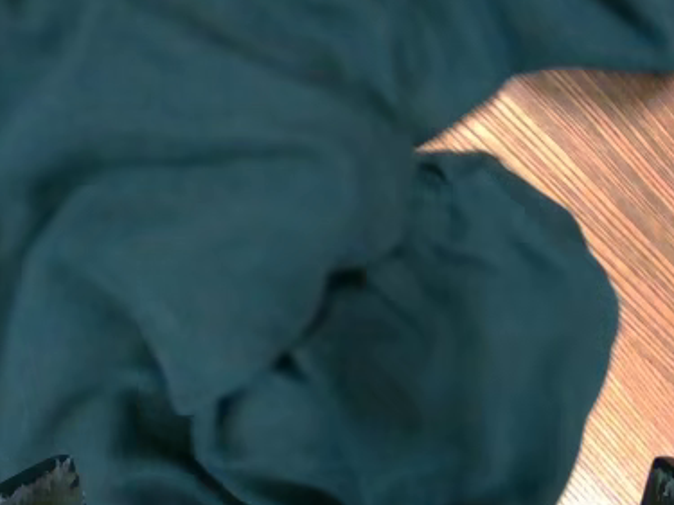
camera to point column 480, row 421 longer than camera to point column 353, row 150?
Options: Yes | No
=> Yes
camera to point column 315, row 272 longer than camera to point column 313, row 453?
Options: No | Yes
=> No
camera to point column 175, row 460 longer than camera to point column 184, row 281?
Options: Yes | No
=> Yes
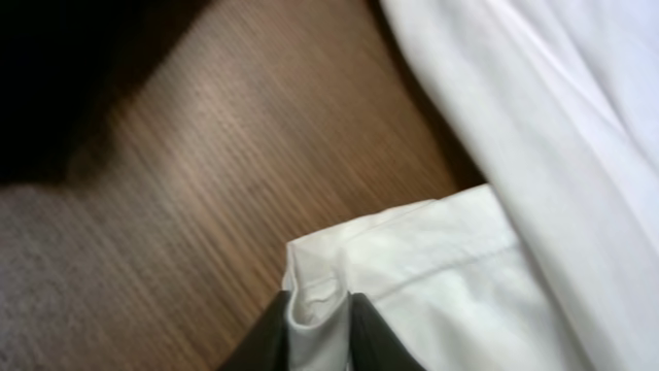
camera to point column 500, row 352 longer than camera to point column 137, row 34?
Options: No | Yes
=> No
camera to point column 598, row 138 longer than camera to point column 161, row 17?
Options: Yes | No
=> No
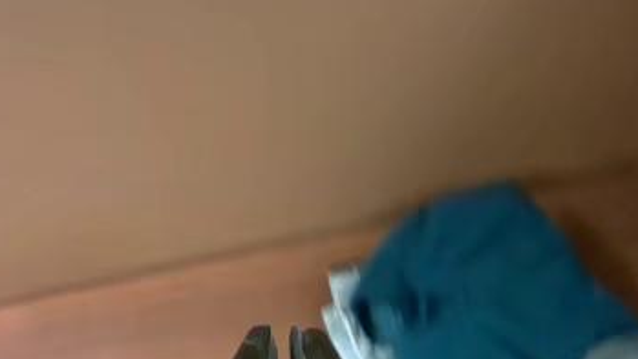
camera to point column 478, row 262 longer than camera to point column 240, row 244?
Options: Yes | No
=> No
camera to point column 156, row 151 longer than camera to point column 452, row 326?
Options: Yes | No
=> Yes
